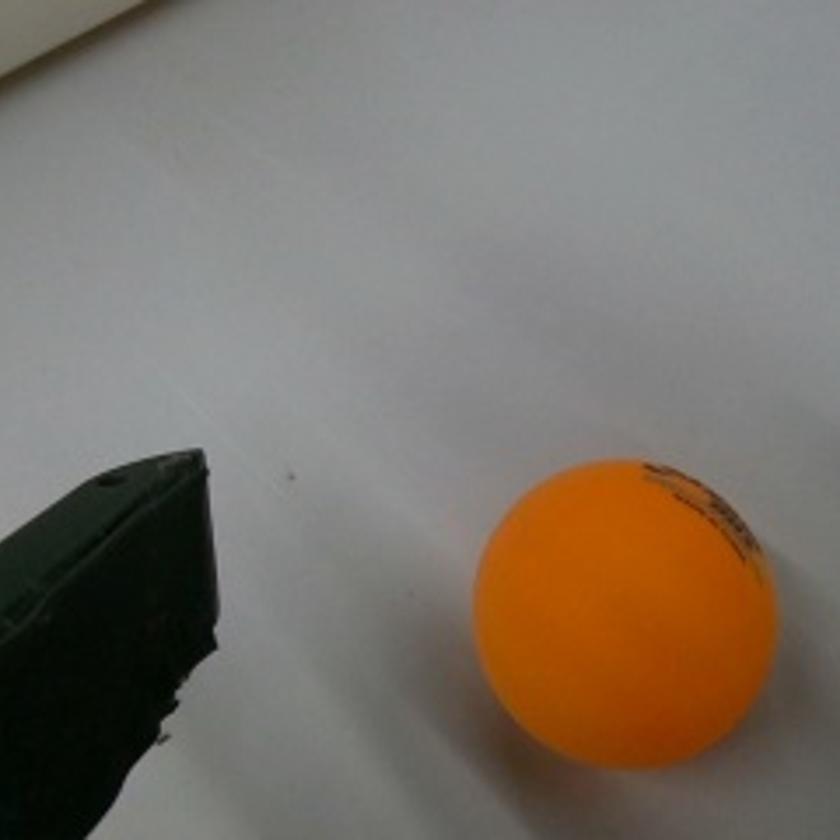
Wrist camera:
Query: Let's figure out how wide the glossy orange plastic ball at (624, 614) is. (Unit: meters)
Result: It's about 0.038m across.
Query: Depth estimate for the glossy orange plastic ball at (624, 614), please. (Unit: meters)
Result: Around 0.089m.
